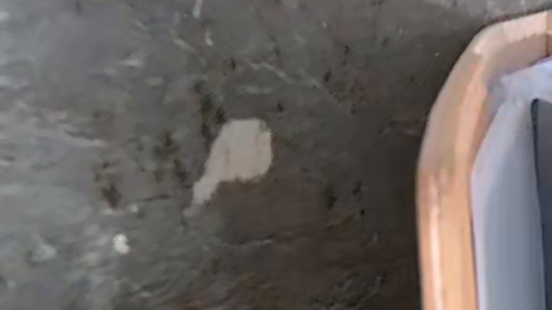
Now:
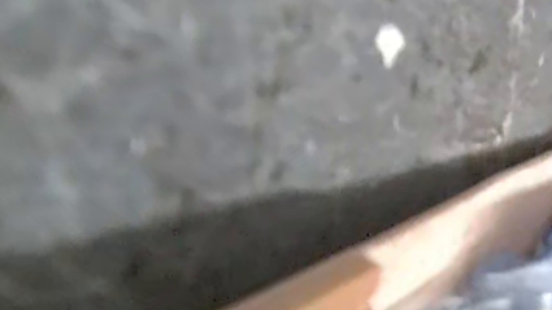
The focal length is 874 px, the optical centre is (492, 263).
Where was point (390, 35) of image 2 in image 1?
out of view
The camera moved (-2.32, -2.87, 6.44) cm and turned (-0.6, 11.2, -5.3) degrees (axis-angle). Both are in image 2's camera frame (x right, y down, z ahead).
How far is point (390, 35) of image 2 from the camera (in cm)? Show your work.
In image 1: out of view, so can't triangulate
Depth ~ 6.8 cm
